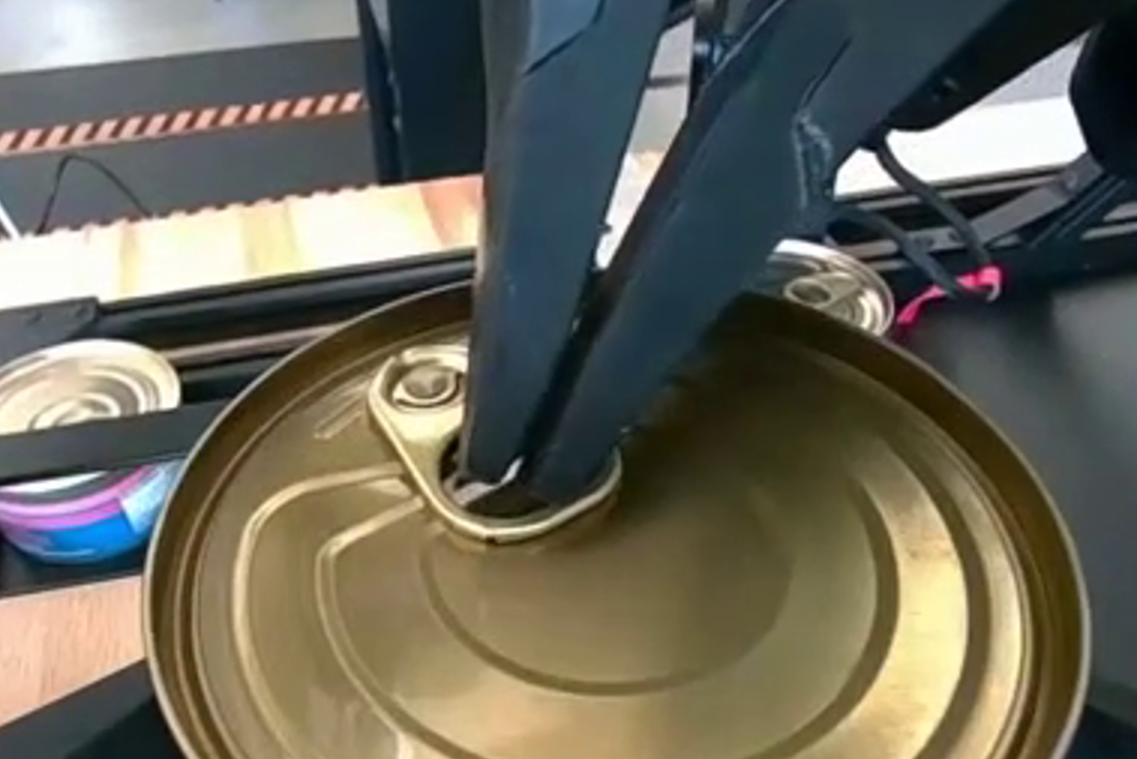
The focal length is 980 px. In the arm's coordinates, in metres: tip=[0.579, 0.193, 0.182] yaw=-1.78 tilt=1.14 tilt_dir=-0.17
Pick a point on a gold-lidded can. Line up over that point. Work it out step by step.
Gold-lidded can: at (625, 652)
Going straight down, the gripper lands at: (599, 679)
Gap right in the picture ≈ 0.002 m
Gap up in the picture ≈ -0.006 m, ignoring height (the point only appears above the landing spot because of the viewpoint)
Picture right, in the arm's axes = (cos(yaw), sin(yaw)) = (cos(-1.78), sin(-1.78)) = (-0.208, -0.978)
Picture up, in the arm's axes = (-sin(yaw), cos(yaw)) = (0.978, -0.208)
Move = gap right · picture right + gap up · picture up = 0.002 · (-0.208, -0.978) + (-0.006) · (0.978, -0.208) = (-0.006, -0.001) m
Target = tip + move = (0.579, 0.193) + (-0.006, -0.001) = (0.573, 0.192) m
Distance to move = √((-0.006)² + (-0.001)²) = 0.006 m
Lined up already (within 0.02 m)? 0.006 < 0.02, so yes
